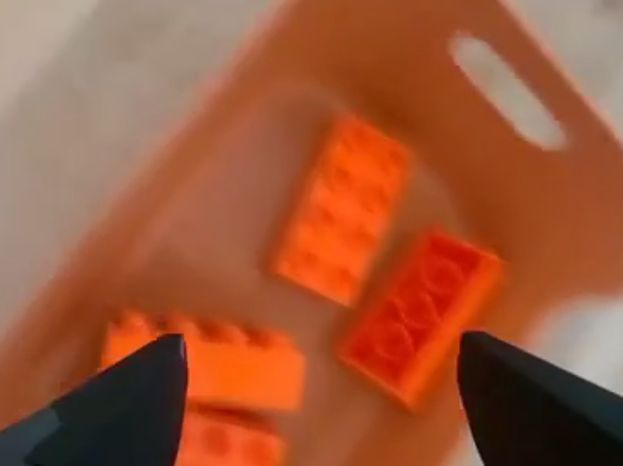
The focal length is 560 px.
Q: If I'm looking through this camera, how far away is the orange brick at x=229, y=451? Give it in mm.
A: 184 mm.
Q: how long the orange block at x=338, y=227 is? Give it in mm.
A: 61 mm.
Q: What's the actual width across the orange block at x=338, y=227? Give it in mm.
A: 31 mm.
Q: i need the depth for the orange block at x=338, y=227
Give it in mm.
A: 191 mm.
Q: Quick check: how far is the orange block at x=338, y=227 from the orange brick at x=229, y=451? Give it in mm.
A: 83 mm.
